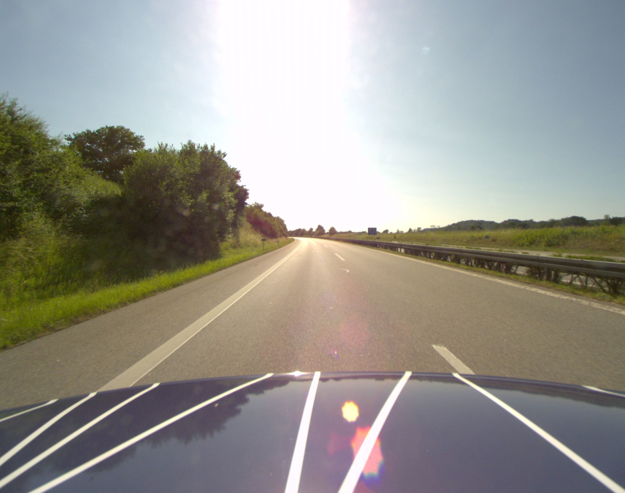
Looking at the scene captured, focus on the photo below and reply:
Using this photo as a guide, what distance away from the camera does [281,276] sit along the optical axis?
11077 millimetres

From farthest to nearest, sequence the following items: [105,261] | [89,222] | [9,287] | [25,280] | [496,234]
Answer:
[496,234], [89,222], [105,261], [25,280], [9,287]

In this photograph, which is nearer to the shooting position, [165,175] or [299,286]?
[299,286]

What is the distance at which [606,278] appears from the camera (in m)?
5.54

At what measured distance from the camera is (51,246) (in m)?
10.1

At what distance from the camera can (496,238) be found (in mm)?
34949

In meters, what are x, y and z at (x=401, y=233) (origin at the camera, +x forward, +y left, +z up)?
(77.15, -25.81, 3.88)

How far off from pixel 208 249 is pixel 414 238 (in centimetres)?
4943

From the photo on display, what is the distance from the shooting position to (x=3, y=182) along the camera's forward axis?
29.6 ft

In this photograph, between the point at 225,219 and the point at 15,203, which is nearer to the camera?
the point at 15,203

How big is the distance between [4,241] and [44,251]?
1.01m

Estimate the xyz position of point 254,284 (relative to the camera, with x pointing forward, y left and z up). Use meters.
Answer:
(9.75, 2.08, -1.35)

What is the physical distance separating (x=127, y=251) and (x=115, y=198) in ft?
14.1

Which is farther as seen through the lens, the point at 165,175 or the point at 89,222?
the point at 165,175

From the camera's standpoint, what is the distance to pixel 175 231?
50.1ft

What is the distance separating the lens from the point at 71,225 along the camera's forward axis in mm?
12022

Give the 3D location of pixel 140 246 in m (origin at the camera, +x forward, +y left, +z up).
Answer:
(15.16, 9.55, 0.01)

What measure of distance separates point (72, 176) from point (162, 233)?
4.74m

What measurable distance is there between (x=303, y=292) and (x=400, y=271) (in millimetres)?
5012

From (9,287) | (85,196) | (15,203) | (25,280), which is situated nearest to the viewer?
(9,287)

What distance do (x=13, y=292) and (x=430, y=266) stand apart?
1440 cm

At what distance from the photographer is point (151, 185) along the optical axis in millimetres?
16514

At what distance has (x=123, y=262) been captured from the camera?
12.1 metres
